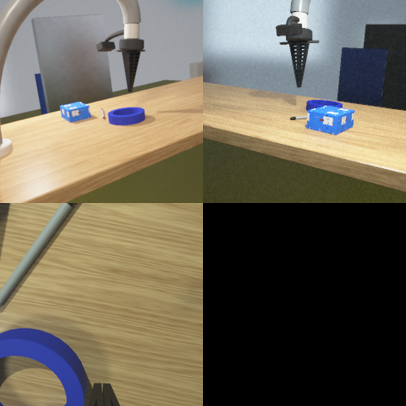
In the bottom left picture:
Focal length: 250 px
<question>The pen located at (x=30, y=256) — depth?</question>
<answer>18.8 cm.</answer>
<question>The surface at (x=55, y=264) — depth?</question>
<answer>19.6 cm.</answer>
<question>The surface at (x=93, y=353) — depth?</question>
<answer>21.4 cm.</answer>
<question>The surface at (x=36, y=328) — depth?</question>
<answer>21.1 cm.</answer>
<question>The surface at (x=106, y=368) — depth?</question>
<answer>21.7 cm.</answer>
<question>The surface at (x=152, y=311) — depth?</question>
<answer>20.2 cm.</answer>
